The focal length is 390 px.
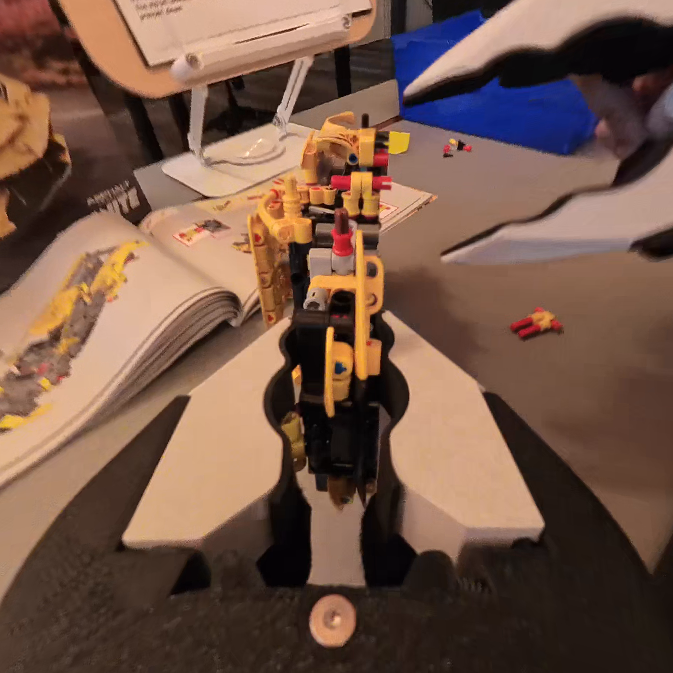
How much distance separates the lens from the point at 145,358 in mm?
256

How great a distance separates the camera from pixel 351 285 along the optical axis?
0.133 m

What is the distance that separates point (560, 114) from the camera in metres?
0.447

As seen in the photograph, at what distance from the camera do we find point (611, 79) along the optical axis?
15.2 cm

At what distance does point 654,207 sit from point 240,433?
0.148 meters

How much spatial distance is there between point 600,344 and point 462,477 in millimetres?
246

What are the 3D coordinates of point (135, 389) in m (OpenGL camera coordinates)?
(-0.136, -0.036, -0.261)

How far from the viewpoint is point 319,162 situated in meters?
0.173

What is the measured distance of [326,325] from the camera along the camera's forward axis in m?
0.112

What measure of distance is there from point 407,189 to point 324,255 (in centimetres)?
34.9

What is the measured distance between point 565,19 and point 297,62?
1.523 feet

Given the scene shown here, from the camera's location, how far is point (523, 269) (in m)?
0.327

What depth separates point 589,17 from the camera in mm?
123

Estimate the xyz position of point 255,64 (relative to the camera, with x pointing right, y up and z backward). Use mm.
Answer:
(-85, 285, -420)

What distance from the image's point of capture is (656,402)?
22.6 centimetres

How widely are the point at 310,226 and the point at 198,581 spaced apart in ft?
0.420

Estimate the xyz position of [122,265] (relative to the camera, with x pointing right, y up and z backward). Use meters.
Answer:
(-0.168, 0.055, -0.308)
